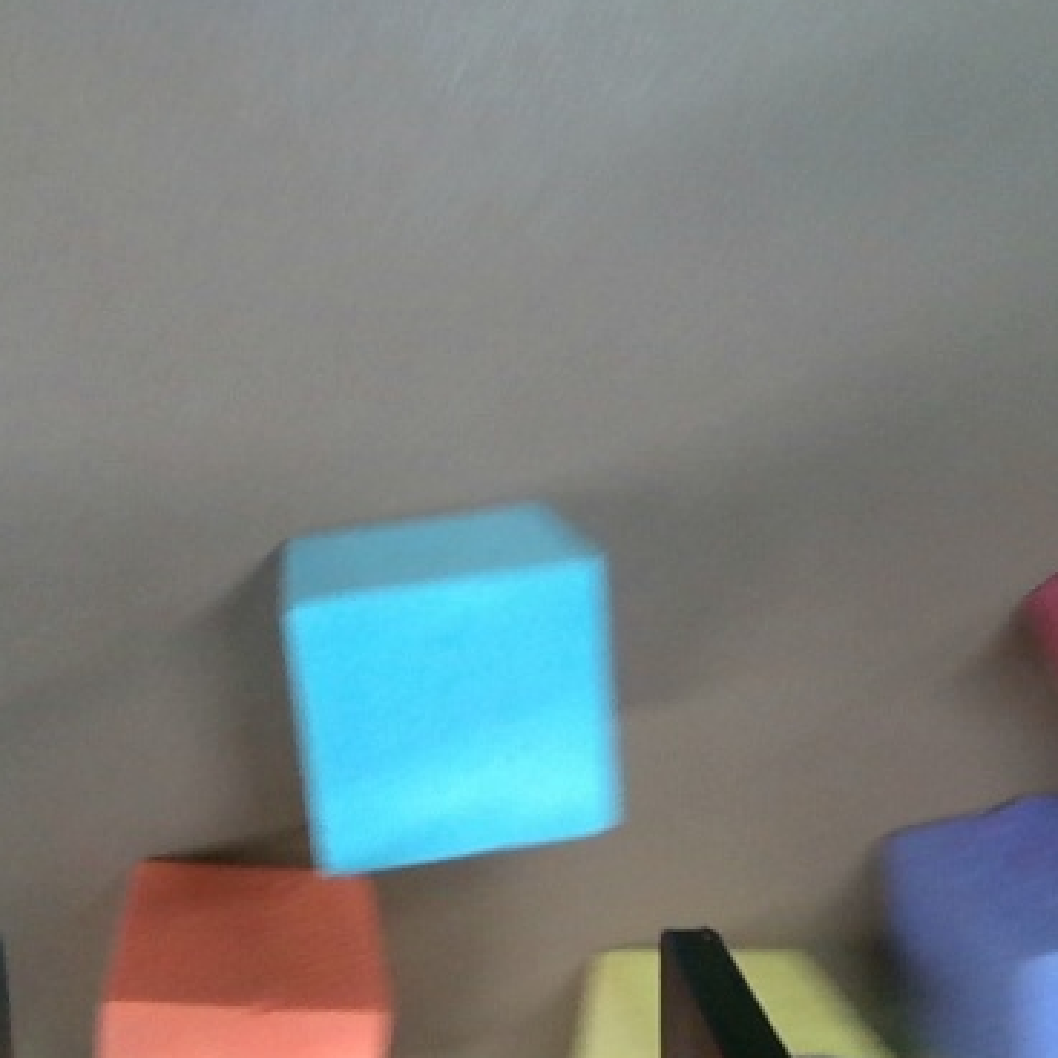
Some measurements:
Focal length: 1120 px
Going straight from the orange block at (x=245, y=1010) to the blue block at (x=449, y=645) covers 3.5in.
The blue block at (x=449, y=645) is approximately 2.4in in width.
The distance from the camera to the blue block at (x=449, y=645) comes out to 8.4in.
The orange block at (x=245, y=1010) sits 9.0in from the camera.
